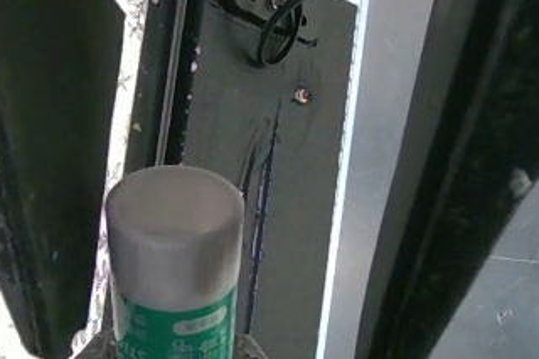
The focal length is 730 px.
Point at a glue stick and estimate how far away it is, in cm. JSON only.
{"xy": [174, 204], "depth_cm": 10.2}
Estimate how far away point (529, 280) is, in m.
0.605
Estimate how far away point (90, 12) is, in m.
0.092
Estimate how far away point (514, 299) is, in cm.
59.0
